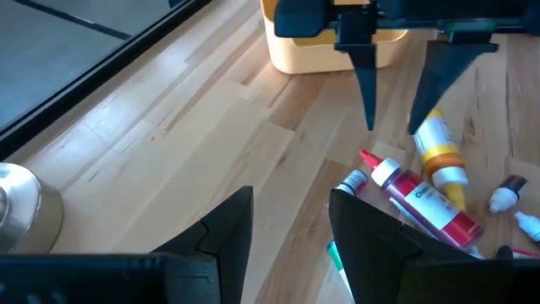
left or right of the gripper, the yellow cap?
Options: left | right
right
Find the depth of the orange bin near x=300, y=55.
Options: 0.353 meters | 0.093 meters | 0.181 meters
0.353 meters
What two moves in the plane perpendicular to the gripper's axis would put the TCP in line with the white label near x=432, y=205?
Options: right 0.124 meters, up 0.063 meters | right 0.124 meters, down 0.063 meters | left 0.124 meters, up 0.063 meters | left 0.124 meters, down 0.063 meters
right 0.124 meters, down 0.063 meters
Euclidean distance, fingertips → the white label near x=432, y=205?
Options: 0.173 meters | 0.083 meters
0.173 meters
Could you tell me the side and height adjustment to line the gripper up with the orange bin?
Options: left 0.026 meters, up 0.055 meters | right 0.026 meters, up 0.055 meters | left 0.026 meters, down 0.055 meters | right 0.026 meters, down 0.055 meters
right 0.026 meters, up 0.055 meters
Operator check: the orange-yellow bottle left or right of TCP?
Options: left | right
right
